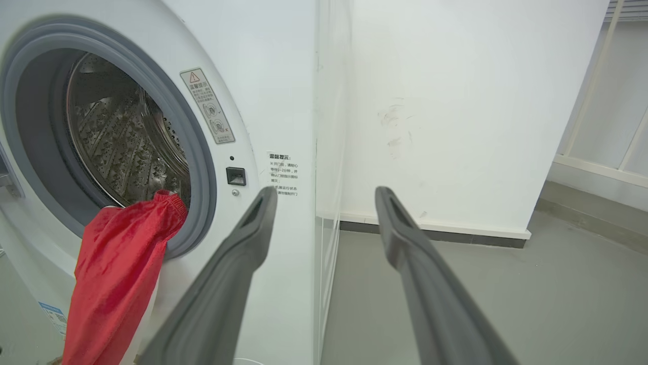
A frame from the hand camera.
1. Straight-line distance, the spot at pixel (52, 223) to the washing machine seen at (273, 75) (metres)?
I'd say 0.479 meters.
2. Can you measure the white wall seen at (455, 102) to the garment seen at (117, 268) (metres)?
roughly 0.894 meters
3. Which of these two is further from the camera: the spot at pixel (417, 187), the bare floor seen at (358, 284)?
Probably the spot at pixel (417, 187).
